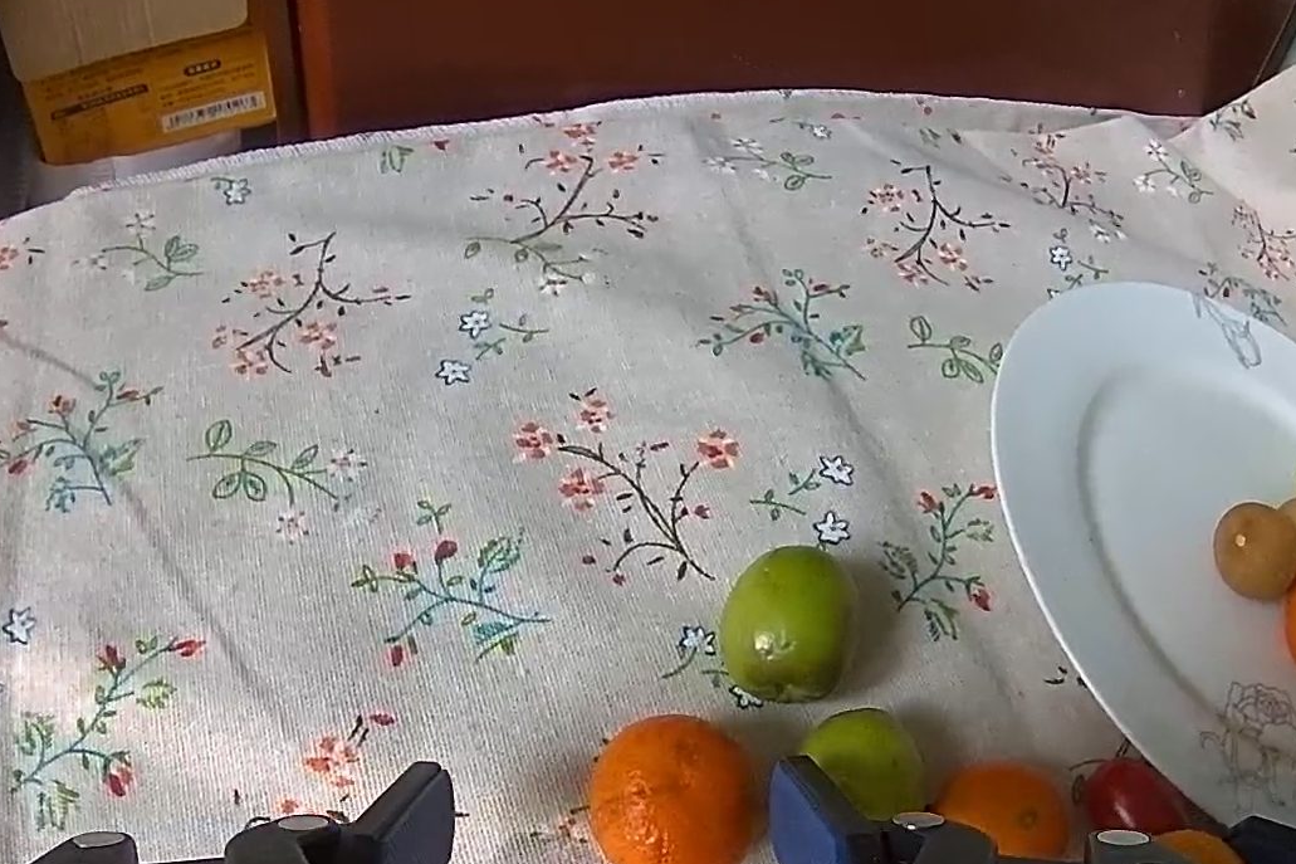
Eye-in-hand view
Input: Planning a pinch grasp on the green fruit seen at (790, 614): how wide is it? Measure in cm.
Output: 2.7 centimetres
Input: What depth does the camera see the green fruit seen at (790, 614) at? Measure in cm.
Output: 18.3 centimetres
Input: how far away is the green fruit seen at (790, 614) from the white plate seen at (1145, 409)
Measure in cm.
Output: 16.1 centimetres
